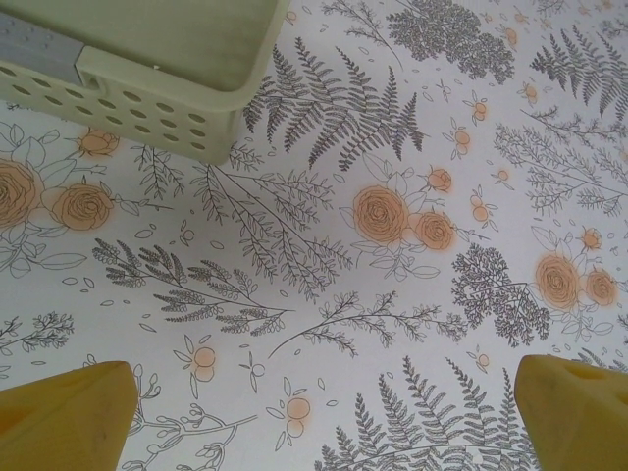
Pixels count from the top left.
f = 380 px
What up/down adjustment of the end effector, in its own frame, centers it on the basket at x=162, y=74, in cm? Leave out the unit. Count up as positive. 6.4
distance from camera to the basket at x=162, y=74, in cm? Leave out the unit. 14.7
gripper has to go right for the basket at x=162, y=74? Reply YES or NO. NO
